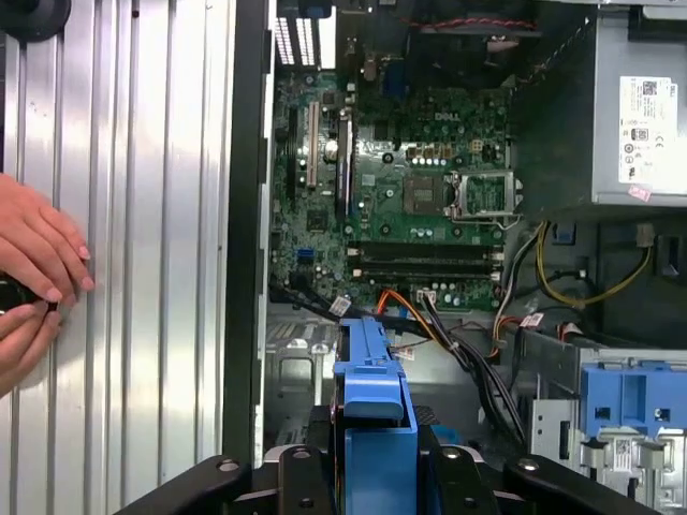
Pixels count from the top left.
The surface at (243, 258) and the surface at (422, 379): how much farther off is the second one? (in cm) Just the number.
17.8
Which is farther out, the blue carrier at (375, 412) or the surface at (379, 184)?
surface at (379, 184)
Checking: how far is the blue carrier at (375, 412) from the surface at (243, 258)? (in cm) Just the number.
18.3
What is the depth value of the surface at (490, 112)? (in cm) Just the number.
44.6
How far from the camera would you say the surface at (161, 149) is? (in cm) Just the number.
46.2
